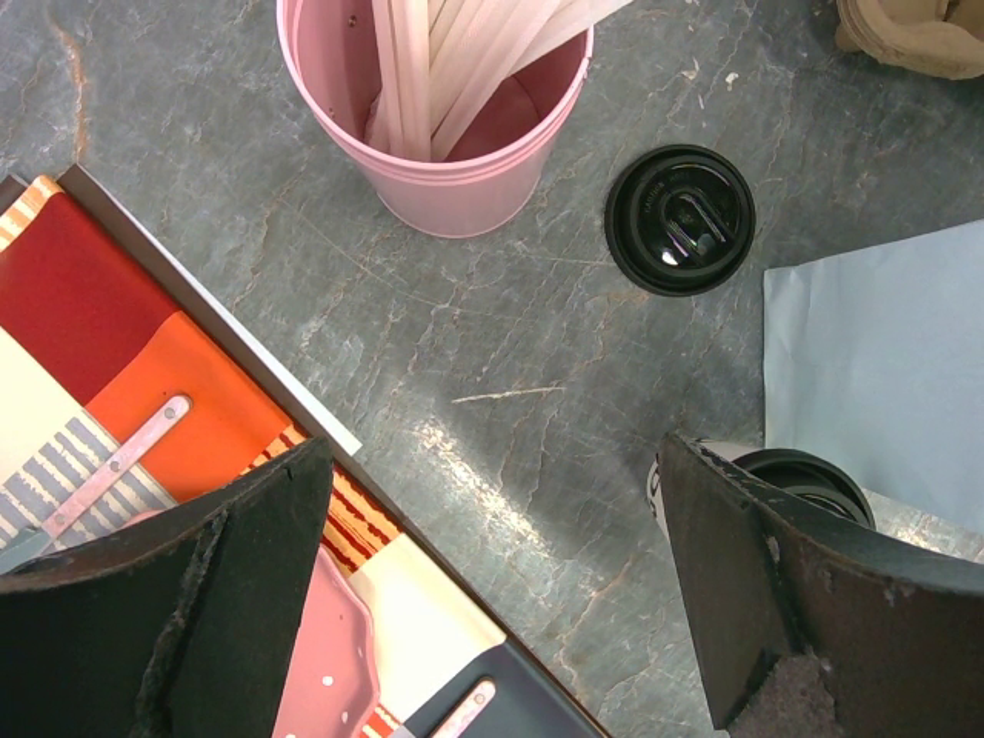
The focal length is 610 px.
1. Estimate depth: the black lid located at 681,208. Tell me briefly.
Maybe 34.6 centimetres.
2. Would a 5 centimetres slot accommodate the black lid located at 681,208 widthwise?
nope
